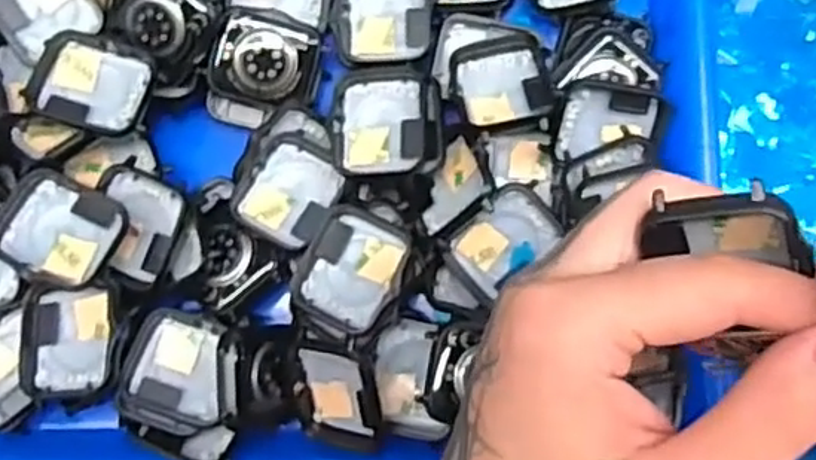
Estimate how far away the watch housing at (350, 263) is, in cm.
32.2
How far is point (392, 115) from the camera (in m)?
0.325
